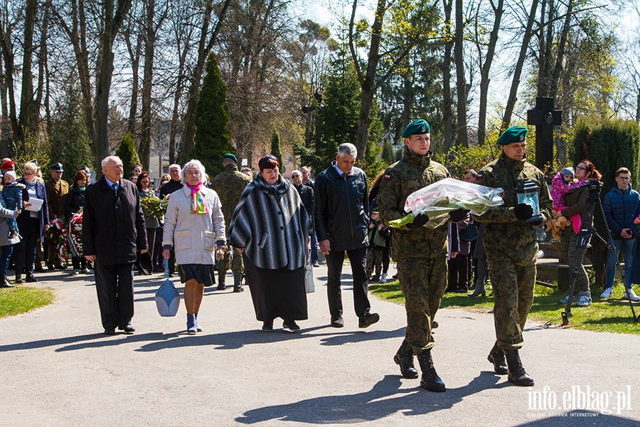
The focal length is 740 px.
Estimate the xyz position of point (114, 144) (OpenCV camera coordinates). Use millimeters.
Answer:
(-11168, -3736, 40469)

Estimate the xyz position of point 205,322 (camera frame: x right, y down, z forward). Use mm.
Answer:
(-1440, 1360, 9320)

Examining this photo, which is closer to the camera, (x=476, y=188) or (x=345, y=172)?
(x=476, y=188)

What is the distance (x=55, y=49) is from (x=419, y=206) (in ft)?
81.4

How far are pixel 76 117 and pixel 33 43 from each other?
15.4 metres

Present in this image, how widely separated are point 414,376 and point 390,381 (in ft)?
0.74

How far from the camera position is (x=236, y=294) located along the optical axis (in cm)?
1209

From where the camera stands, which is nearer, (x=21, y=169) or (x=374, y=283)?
(x=374, y=283)

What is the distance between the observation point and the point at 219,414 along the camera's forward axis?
17.1 ft

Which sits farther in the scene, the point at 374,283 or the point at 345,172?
the point at 374,283

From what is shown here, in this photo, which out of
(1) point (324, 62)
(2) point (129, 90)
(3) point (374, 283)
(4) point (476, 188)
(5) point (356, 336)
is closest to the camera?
(4) point (476, 188)

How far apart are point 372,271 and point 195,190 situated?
6.48 meters

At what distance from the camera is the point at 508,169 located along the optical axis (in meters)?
6.12

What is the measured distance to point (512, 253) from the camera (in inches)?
235

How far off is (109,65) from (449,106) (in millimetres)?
17725

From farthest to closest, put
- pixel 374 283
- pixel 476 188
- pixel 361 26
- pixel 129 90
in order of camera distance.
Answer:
pixel 129 90 → pixel 361 26 → pixel 374 283 → pixel 476 188

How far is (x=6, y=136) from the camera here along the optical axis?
117 feet

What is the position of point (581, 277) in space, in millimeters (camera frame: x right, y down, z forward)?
(3730, 908, 10609)

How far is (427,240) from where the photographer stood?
6008mm

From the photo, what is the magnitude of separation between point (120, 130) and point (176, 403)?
32800 mm

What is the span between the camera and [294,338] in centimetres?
814

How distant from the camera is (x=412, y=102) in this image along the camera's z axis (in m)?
51.2

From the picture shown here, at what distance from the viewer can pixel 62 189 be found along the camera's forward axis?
16.5 meters
